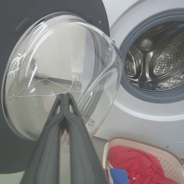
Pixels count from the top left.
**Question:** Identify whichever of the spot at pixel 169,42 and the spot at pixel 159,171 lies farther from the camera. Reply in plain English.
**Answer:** Ranking the spot at pixel 169,42 and the spot at pixel 159,171 by depth, the farther comes out as the spot at pixel 169,42.

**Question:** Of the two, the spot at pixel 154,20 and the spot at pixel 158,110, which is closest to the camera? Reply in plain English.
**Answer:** When the spot at pixel 154,20 and the spot at pixel 158,110 are compared by distance to the camera, the closer is the spot at pixel 154,20.

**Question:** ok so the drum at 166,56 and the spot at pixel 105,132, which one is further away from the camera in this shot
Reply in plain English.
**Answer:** Between the drum at 166,56 and the spot at pixel 105,132, the object deeper in the scene is the drum at 166,56.

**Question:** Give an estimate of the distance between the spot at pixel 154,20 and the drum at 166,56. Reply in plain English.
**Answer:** A straight line from the spot at pixel 154,20 to the drum at 166,56 would be 47.0 cm long.

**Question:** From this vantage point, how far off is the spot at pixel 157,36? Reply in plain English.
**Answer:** From where the picture was taken, the spot at pixel 157,36 is about 77.2 cm away.

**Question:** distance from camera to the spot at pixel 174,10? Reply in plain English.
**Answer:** Along the camera's viewing axis, the spot at pixel 174,10 is 40.0 cm out.

